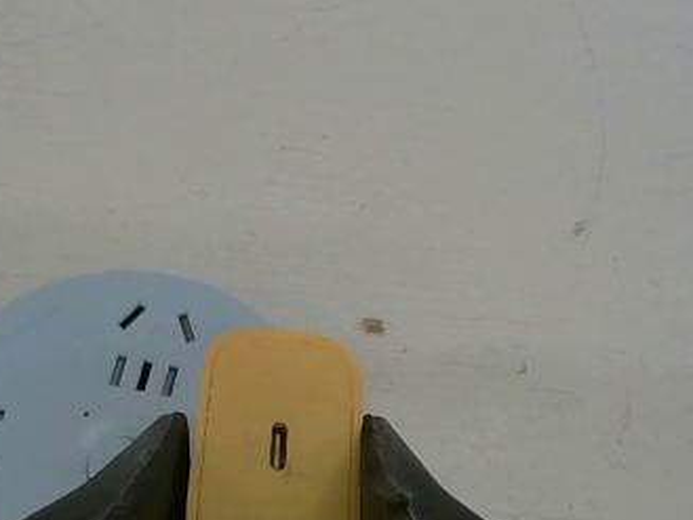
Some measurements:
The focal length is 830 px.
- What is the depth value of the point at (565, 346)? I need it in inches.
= 9.5
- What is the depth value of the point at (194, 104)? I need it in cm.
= 26.2
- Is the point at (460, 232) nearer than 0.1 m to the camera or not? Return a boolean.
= false
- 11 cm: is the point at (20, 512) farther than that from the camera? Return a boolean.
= true
